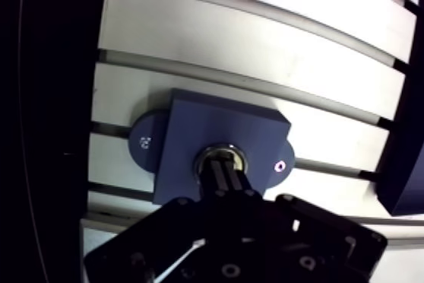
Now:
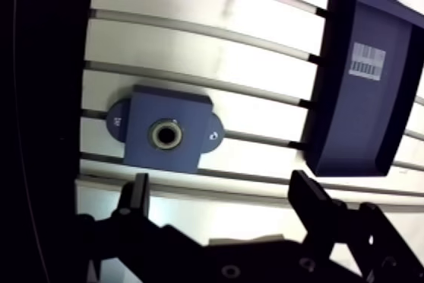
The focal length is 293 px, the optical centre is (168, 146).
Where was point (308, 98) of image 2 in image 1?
[391, 117]
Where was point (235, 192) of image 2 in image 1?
hidden
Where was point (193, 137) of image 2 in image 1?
[258, 168]
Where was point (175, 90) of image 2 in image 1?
[231, 98]
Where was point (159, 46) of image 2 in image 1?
[211, 33]
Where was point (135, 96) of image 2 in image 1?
[177, 105]
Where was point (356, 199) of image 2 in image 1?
[415, 234]
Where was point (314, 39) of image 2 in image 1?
[402, 41]
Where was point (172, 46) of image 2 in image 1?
[229, 35]
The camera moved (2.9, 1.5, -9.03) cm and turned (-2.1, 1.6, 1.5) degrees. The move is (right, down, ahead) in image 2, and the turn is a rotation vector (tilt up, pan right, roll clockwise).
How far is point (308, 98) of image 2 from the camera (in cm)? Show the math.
Same point in image 1: (391, 117)
Lens distortion: too large to triangulate
Depth ≈ 28.5 cm
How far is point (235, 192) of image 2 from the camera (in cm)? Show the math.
Same point in image 1: hidden, so can't triangulate
Depth ≈ 34.1 cm
